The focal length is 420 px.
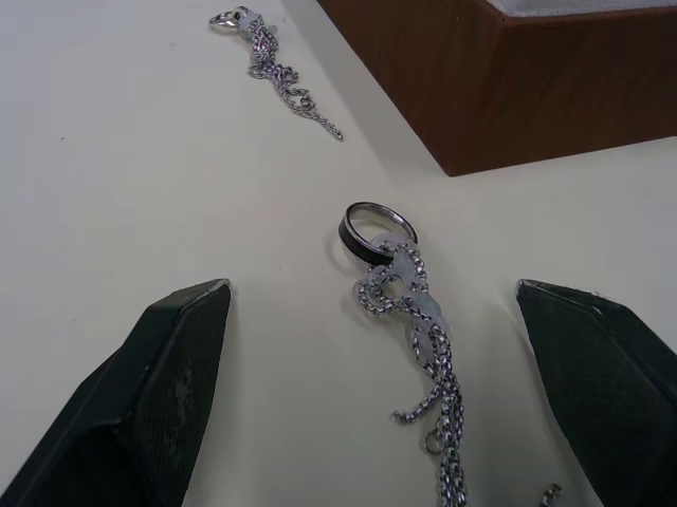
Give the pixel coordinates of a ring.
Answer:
(354,240)

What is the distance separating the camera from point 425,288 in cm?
10.2

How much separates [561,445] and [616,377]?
3.0 centimetres

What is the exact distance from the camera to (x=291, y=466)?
83mm

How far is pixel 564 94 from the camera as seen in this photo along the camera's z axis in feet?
0.42

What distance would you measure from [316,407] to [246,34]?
174mm

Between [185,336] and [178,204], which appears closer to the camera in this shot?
[185,336]

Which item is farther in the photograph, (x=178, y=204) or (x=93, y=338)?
(x=178, y=204)

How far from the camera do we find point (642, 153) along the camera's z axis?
0.16 m

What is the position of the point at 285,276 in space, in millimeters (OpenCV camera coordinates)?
(-14, 6, 110)

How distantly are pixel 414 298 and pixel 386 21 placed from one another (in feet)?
0.38

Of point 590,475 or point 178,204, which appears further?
point 178,204

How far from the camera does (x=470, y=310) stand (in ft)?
0.35

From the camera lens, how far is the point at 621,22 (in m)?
0.11

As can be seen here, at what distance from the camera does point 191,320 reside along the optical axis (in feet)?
0.24

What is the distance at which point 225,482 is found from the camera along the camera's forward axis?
0.08 metres

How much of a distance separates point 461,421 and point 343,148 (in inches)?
3.83

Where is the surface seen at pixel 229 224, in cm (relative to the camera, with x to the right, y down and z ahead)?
(-3.2, -0.8, 12.0)
